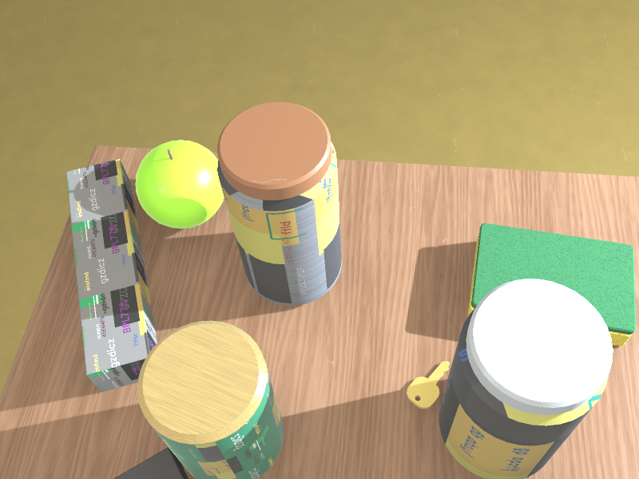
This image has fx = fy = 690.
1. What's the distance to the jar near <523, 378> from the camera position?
34.7 cm.
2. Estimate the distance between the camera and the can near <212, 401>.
38.3 cm.
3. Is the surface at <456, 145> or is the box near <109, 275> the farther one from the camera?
The surface at <456, 145>.
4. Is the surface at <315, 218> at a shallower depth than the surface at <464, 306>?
Yes.
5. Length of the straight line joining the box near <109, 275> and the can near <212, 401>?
17.9 cm.
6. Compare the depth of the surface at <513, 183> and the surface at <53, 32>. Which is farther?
The surface at <53, 32>.
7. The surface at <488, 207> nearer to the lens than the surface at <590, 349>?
No.
